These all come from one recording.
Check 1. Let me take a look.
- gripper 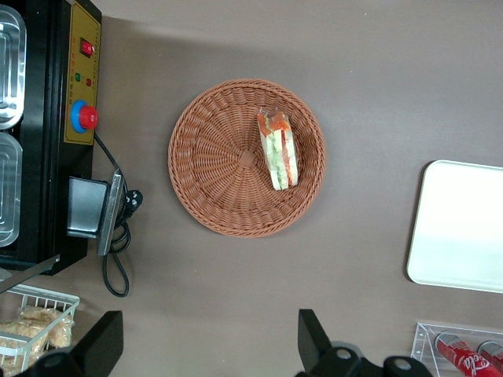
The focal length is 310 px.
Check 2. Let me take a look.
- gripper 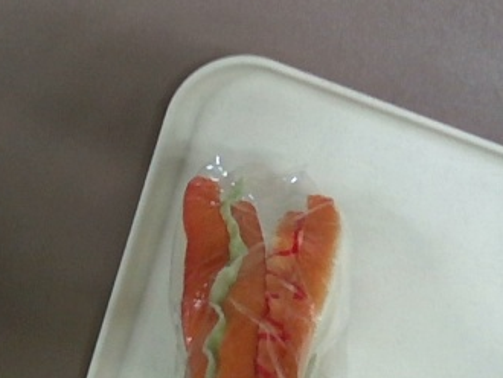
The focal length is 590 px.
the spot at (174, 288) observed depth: 26.2 cm.
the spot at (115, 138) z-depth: 26.0 cm.
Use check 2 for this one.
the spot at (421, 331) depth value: 25.7 cm.
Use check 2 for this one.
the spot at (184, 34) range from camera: 24.6 cm.
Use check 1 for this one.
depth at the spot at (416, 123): 61.3 cm.
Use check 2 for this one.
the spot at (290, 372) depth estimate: 14.5 cm.
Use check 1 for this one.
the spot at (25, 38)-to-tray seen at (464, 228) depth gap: 18.4 cm.
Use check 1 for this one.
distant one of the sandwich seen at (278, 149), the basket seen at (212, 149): The basket.
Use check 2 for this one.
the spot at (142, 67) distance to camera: 25.2 cm.
